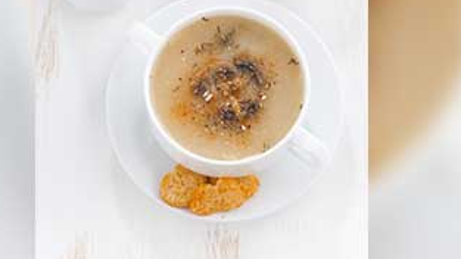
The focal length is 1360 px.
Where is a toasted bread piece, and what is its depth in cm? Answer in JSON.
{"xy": [223, 194], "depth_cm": 94.4}
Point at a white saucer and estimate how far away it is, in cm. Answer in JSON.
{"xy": [159, 164], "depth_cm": 96.5}
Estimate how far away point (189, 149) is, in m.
0.93
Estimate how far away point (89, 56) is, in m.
0.99
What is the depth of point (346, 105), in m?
0.99
